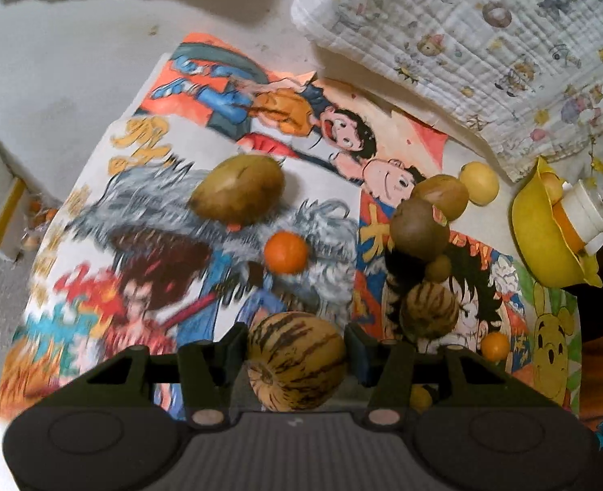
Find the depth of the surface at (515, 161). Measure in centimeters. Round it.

roughly 36 cm

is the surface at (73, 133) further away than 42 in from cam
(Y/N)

N

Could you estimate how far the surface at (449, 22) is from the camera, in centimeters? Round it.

roughly 22 cm

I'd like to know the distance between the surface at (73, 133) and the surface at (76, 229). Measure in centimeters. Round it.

roughly 45 cm

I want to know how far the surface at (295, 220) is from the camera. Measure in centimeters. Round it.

roughly 25 cm

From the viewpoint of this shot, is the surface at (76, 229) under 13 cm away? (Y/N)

N

